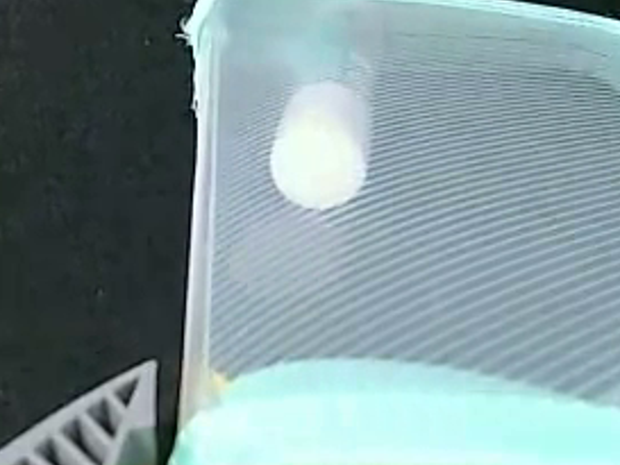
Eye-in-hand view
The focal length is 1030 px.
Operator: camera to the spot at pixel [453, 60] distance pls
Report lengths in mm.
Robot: 268 mm
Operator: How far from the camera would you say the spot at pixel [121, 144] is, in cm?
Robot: 28 cm
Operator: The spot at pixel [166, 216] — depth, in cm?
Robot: 28 cm
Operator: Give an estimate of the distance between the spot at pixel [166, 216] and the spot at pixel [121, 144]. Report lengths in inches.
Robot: 1 in
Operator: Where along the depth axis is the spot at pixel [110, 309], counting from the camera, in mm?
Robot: 274 mm
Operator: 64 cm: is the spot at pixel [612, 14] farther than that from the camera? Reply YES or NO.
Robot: NO
